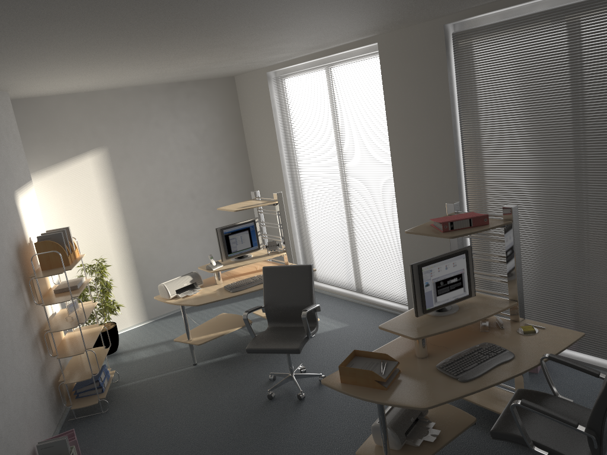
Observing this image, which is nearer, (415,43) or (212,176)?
(415,43)

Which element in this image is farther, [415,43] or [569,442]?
[415,43]

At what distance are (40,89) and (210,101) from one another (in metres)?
2.42

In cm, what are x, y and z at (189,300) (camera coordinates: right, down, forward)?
(-114, 73, 527)

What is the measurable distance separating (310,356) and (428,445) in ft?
6.99

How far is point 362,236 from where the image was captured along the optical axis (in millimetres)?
6218

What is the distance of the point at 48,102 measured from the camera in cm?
600

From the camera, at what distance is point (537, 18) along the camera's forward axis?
3.98 m

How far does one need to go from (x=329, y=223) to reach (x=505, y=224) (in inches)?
130

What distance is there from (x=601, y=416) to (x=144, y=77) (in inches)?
202

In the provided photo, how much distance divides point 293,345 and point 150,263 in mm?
3233

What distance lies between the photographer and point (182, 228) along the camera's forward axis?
712 centimetres

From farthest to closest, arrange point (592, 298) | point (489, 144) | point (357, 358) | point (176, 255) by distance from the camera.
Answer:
point (176, 255)
point (489, 144)
point (592, 298)
point (357, 358)

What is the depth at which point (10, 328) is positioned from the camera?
411cm

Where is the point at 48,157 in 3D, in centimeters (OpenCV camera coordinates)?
(-293, -80, 604)

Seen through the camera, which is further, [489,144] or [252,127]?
[252,127]

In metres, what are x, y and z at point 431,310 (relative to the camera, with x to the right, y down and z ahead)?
(0.87, 0.56, 3.58)

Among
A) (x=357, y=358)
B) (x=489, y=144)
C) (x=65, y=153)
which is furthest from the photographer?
(x=65, y=153)

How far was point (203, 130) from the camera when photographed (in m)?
7.17

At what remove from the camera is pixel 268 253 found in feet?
19.3

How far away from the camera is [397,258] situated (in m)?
5.84

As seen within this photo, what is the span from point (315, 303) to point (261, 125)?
3279mm

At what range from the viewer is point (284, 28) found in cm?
377
